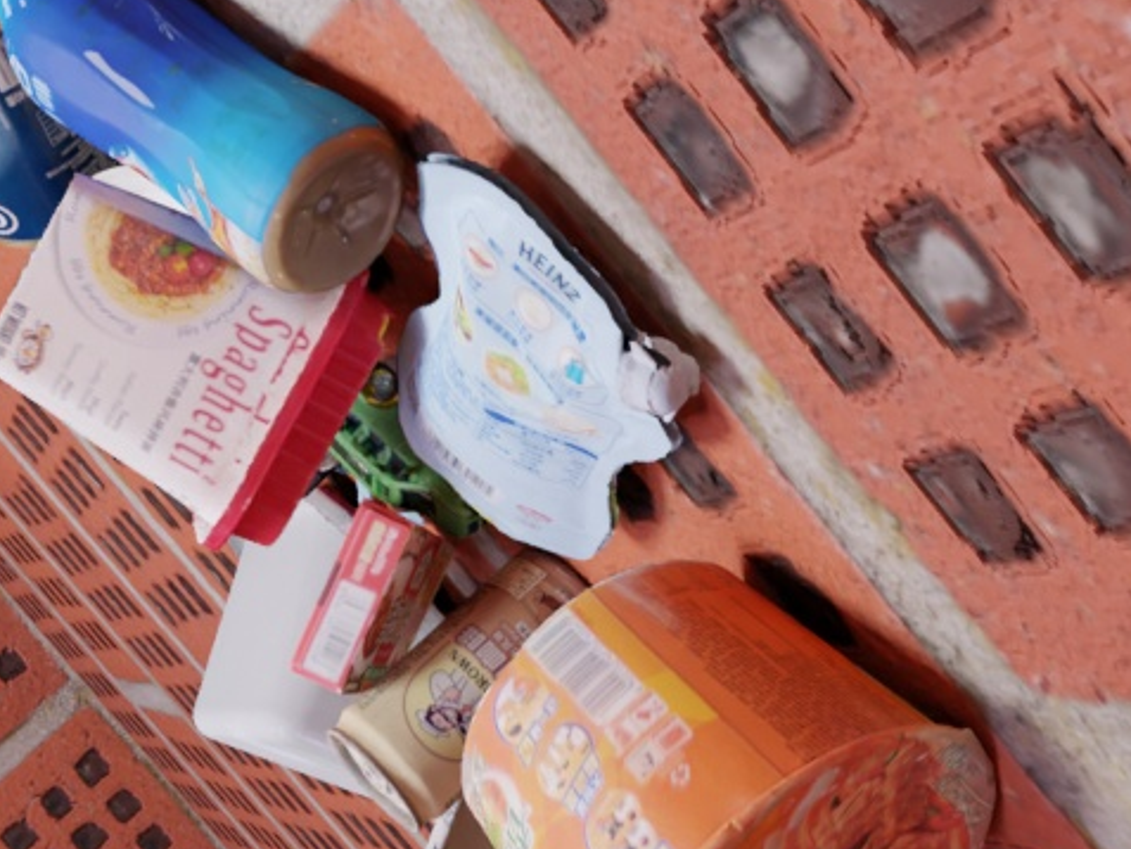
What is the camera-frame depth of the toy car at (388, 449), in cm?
89.7
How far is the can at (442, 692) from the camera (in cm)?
88.8
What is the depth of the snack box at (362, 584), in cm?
92.3
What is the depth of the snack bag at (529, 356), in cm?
71.5
